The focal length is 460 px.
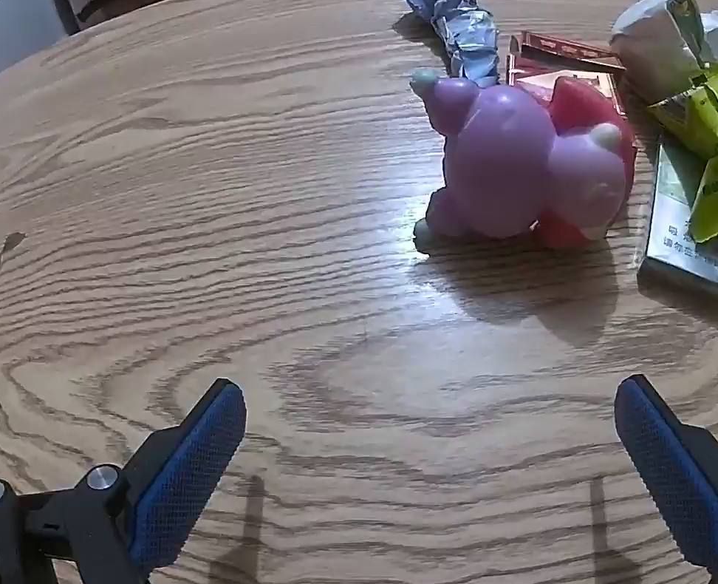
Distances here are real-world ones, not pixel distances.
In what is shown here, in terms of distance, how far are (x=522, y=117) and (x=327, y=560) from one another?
149 millimetres

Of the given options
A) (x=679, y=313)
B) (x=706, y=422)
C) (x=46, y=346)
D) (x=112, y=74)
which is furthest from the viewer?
(x=112, y=74)

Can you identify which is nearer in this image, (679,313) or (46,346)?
(679,313)

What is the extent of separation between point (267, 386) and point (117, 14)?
3.507 ft

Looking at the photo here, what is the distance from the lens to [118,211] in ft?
0.658

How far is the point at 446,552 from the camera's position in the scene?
0.384ft

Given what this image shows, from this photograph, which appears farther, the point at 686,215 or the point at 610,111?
the point at 686,215

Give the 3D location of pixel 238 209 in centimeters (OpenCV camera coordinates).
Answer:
(-5.2, -3.4, 18.9)

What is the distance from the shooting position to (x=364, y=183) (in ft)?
0.615

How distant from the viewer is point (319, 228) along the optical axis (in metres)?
0.179

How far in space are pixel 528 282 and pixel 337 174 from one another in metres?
0.092

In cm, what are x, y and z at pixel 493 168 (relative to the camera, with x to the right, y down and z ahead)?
(4.1, -3.8, 13.3)

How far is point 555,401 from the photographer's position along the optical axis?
0.440 feet

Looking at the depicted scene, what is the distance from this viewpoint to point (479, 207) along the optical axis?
0.467 feet

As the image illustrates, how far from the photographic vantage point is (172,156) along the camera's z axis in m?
0.214

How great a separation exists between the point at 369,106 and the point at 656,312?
163 mm

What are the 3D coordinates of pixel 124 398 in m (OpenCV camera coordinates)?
(-0.090, 0.041, 0.153)

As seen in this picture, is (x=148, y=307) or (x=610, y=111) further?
(x=148, y=307)

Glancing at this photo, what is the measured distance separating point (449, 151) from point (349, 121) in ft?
0.279

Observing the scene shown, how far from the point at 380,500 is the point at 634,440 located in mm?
74

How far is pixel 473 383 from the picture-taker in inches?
5.57

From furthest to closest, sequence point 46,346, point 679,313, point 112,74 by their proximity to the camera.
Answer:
point 112,74, point 46,346, point 679,313

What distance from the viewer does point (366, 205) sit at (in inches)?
7.16
